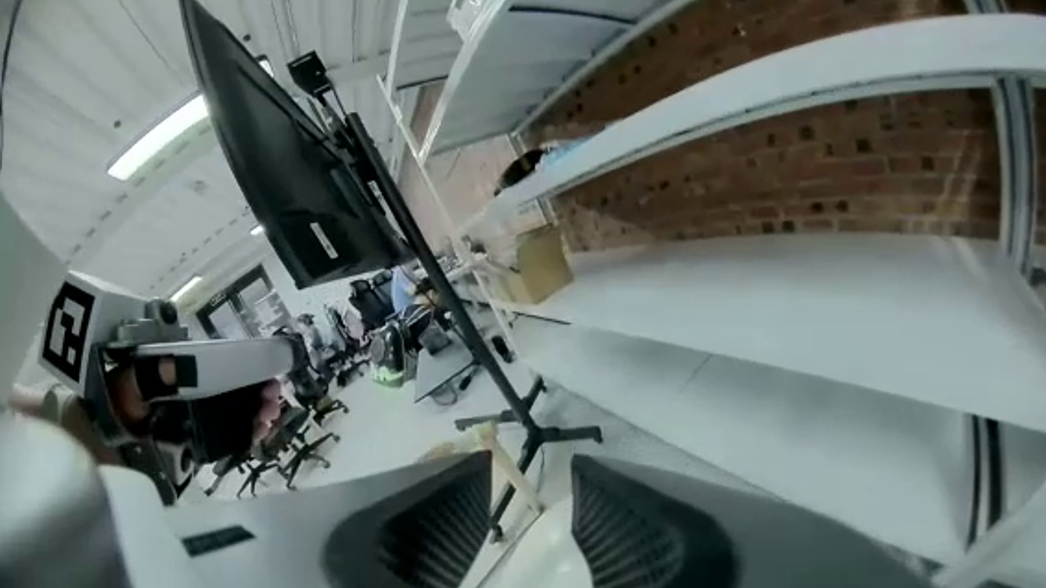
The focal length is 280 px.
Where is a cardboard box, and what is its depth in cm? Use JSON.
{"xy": [539, 260], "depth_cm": 104.9}
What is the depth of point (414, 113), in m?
2.356
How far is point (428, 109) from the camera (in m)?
2.106
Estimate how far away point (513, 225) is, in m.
2.159
